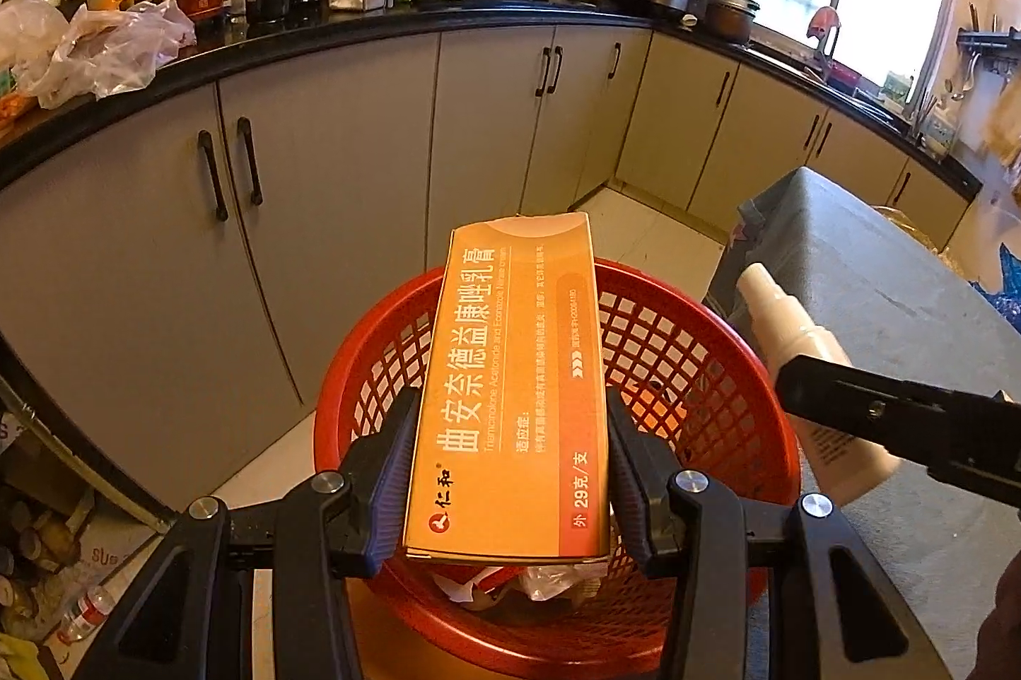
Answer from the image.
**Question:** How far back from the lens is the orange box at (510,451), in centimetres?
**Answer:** 9.4cm from the camera.

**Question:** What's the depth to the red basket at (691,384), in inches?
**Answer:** Its depth is about 8.7in.

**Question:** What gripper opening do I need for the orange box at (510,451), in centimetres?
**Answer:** Best guess: 4.5cm.

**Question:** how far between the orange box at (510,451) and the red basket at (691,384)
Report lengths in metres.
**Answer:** Estimated: 0.163m.

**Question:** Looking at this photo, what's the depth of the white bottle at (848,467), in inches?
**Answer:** About 3.6in.

